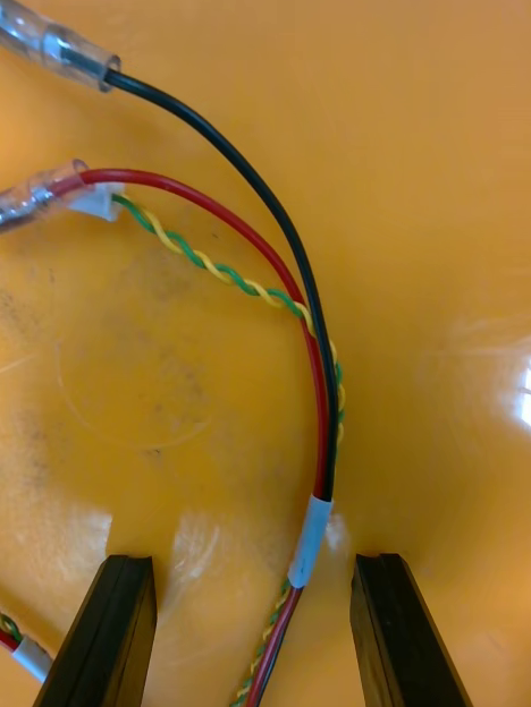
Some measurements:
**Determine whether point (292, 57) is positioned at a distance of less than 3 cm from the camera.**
No.

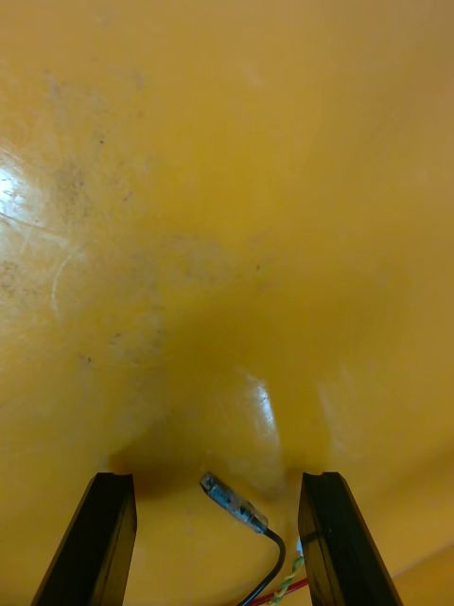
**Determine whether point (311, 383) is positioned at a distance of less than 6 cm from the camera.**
No.

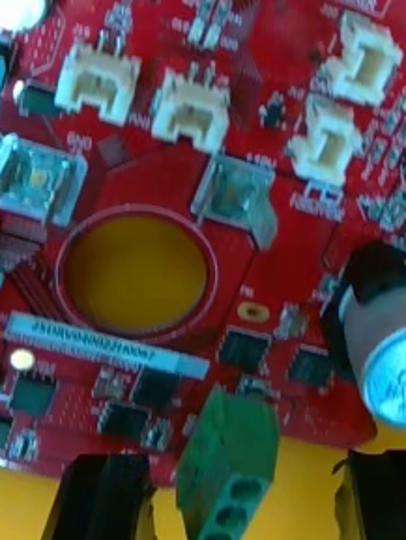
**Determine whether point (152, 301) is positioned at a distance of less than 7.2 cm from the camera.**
No.

